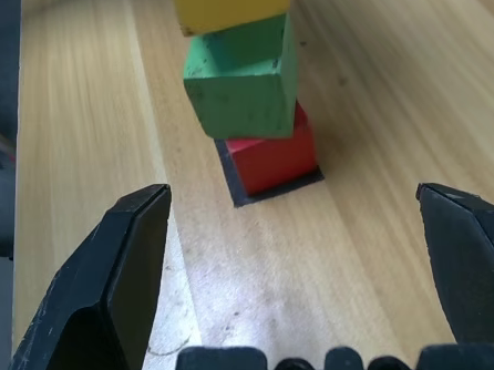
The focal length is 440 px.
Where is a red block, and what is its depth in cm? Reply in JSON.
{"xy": [268, 163], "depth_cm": 21.3}
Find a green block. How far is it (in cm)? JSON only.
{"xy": [240, 67], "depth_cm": 17.3}
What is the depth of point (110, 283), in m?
0.08
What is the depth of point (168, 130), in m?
0.26
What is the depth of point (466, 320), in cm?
9.5
